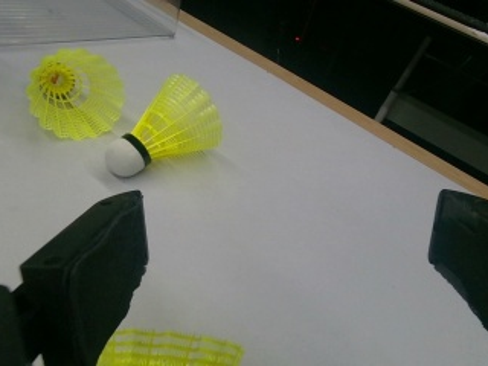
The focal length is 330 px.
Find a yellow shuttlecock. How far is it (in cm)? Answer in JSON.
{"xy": [77, 90], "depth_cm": 26.0}
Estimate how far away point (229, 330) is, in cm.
17.6
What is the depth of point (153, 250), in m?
0.198
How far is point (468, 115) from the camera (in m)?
1.504
